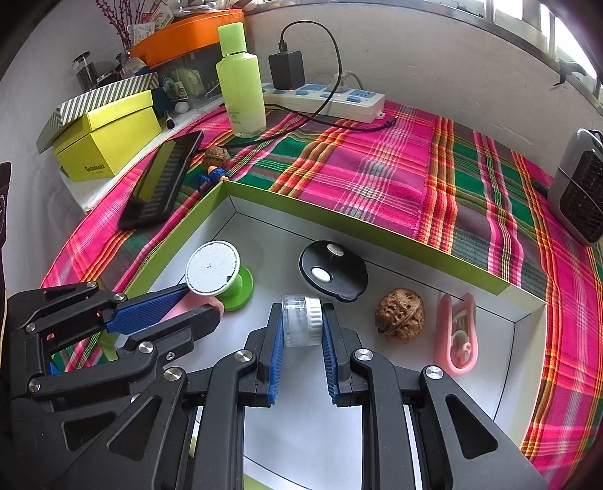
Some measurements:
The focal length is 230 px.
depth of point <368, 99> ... 10 in
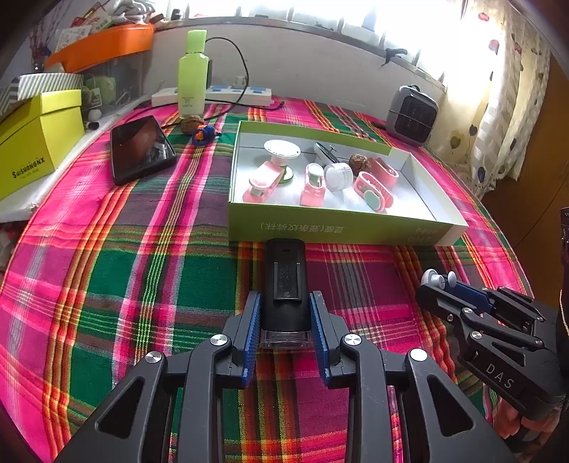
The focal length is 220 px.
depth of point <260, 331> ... 4 in
